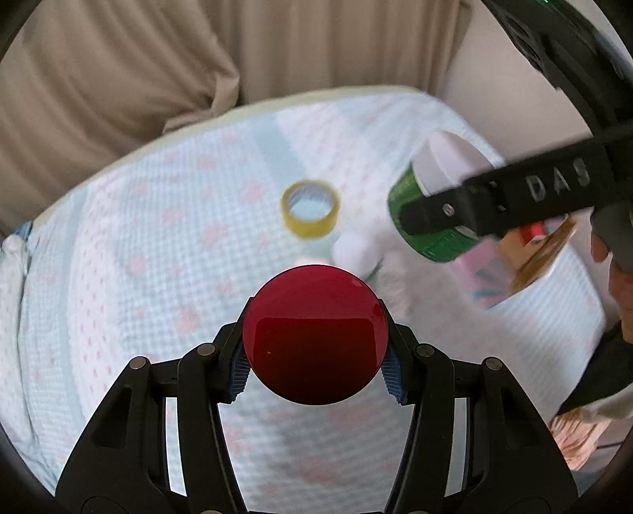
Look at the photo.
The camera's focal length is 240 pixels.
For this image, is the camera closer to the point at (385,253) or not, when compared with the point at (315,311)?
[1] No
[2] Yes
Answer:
[1]
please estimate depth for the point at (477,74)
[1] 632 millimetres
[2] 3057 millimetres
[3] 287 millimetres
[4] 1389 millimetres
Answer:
[1]
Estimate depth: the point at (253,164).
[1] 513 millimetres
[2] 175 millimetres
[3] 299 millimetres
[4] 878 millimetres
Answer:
[1]
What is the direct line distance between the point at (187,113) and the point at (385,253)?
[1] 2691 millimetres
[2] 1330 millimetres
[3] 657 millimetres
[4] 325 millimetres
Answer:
[3]
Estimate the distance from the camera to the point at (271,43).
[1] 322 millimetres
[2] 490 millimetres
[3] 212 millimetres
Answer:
[2]
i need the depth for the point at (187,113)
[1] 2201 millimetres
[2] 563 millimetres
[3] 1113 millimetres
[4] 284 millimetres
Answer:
[2]
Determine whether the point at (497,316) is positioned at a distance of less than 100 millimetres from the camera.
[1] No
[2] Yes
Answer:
[1]
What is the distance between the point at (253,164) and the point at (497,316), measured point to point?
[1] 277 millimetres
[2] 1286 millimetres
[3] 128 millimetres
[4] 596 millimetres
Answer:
[4]
